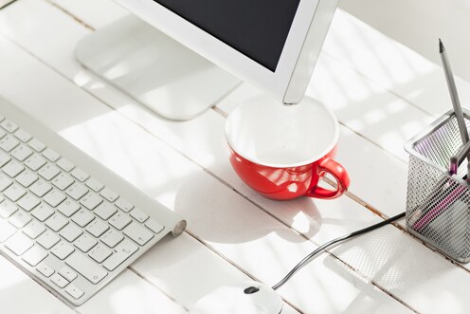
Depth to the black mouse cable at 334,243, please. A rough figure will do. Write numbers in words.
one hundred nineteen centimetres

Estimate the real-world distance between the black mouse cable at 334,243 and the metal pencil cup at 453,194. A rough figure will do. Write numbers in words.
twelve centimetres

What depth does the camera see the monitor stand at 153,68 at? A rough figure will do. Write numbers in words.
one hundred thirty-four centimetres

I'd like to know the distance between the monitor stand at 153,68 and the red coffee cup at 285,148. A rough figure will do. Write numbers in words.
eighteen centimetres

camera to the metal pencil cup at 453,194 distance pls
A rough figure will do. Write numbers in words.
one hundred fourteen centimetres

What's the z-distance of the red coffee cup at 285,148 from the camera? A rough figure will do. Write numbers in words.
one hundred twenty-five centimetres

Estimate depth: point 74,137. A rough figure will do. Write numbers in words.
one hundred twenty-seven centimetres

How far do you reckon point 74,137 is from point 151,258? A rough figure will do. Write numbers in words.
eighteen centimetres

